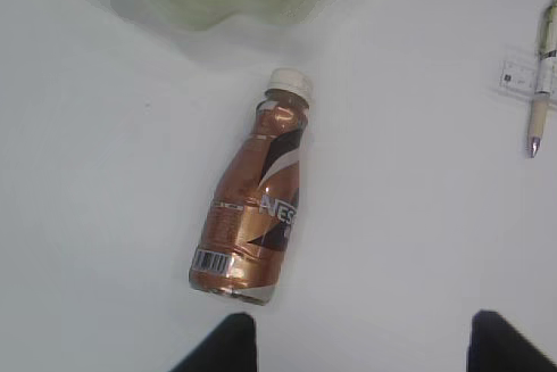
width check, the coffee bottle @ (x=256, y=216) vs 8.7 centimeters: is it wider no
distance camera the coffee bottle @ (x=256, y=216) around 36.0 centimeters
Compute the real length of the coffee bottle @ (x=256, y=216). around 16.1 centimeters
